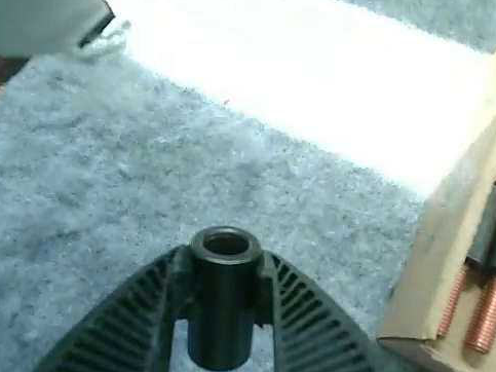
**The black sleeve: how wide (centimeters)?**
1.5 centimeters

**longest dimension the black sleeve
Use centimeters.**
3.6 centimeters

